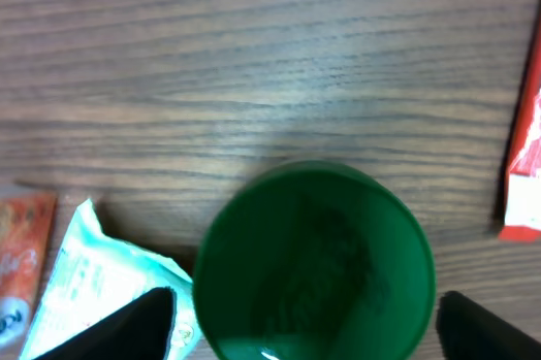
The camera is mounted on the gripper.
<question>sideways + vertical offset from gripper axis to the green cup near (314, 265)
[inches] Return JSON. Use signs: + is left and up.</question>
<answer>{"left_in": -0.1, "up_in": 0.7}</answer>
